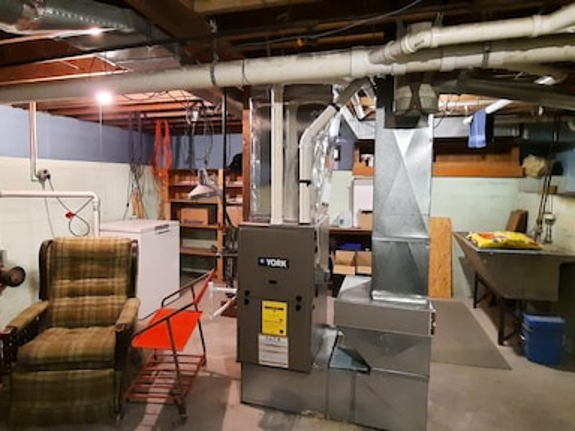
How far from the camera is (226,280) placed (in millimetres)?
4458

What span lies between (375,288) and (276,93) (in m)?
1.28

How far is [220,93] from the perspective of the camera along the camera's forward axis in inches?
114

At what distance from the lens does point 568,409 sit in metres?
2.68

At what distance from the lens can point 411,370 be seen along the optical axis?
2.31 m

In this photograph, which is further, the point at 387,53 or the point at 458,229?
the point at 458,229

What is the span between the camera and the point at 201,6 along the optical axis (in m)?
1.80

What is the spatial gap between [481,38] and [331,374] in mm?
1867

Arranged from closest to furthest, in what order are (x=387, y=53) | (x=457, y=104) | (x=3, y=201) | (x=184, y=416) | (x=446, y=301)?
(x=387, y=53) → (x=184, y=416) → (x=3, y=201) → (x=457, y=104) → (x=446, y=301)

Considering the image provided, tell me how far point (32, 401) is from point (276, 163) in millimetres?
1929

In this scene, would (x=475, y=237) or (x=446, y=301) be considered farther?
(x=446, y=301)

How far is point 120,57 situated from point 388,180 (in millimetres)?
1602

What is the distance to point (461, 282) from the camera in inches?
203

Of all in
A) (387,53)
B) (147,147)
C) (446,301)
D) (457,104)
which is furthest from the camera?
(147,147)

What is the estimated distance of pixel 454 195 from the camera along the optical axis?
510 centimetres

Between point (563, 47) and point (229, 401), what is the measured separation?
2520mm

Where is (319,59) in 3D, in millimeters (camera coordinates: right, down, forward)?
(148, -760, 1987)

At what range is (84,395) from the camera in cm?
219

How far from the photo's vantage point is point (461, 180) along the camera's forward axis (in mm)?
5073

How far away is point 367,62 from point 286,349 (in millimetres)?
1610

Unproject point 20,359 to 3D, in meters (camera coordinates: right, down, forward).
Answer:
(-1.51, 0.81, 2.14)

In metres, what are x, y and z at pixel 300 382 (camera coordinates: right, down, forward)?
(0.07, 1.01, 2.46)

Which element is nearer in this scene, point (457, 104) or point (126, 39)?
point (126, 39)
